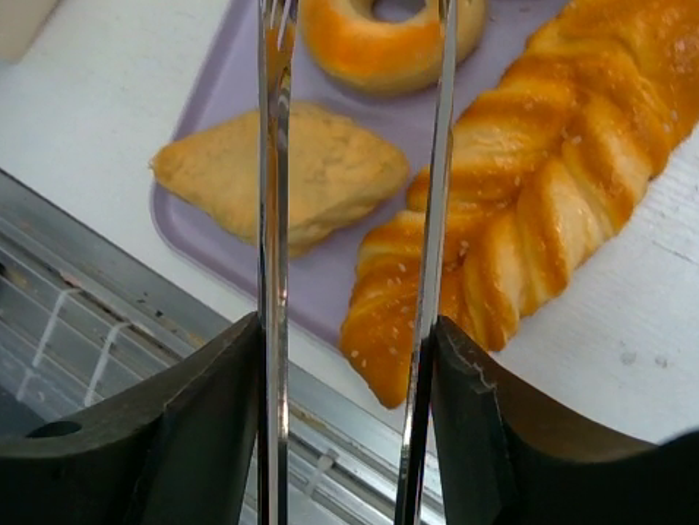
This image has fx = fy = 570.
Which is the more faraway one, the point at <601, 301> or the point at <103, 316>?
the point at <103, 316>
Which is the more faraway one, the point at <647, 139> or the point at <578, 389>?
the point at <578, 389>
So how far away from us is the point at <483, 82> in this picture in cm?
around 30.0 cm
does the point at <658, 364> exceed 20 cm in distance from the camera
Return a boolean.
true
